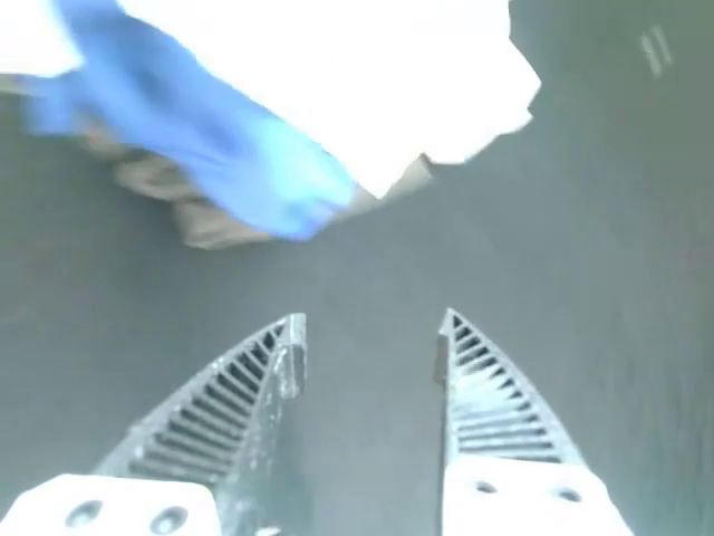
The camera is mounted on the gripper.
camera-to-spot at pixel <209, 456> distance - 88 mm
measured depth of the spot at pixel <585, 68> - 332 mm
Distance (the spot at pixel <209, 456>, the spot at pixel <329, 428>) - 222 mm
depth to the spot at pixel <607, 89> - 328 mm
range to the spot at pixel <329, 428> - 302 mm
